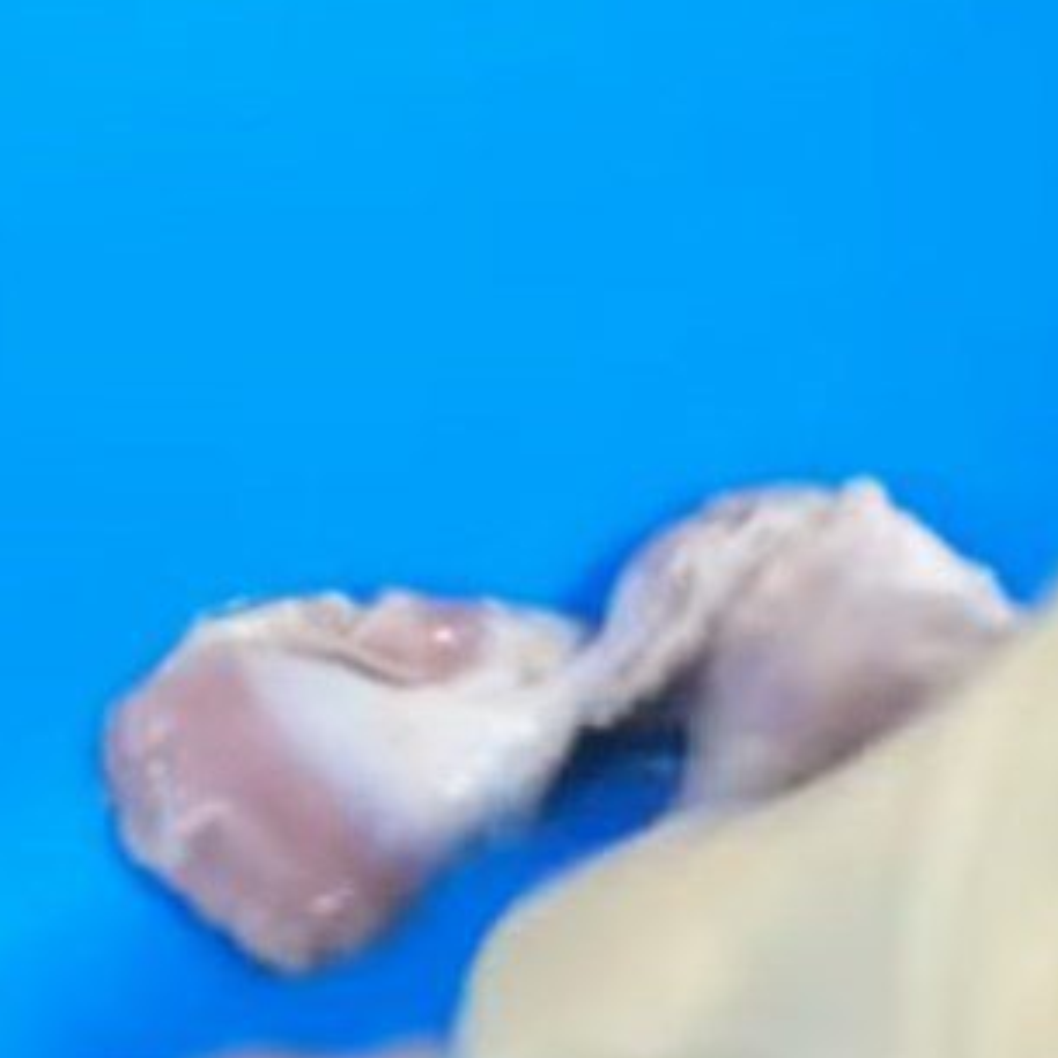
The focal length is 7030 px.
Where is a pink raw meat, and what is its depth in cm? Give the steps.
Location: (511, 695)
Edges: (116, 820), (983, 577)
Span in pixels = sqrt((983 - 116)**2 + (820 - 577)**2) = 900 px
Real span ~ 7.8 cm
Distance from the camera = focal length * real span / span in pixels = 7030 * 7.8 / 900 = 60.9 cm
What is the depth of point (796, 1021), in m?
0.50
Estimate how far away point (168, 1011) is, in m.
0.61
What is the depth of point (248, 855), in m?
0.61
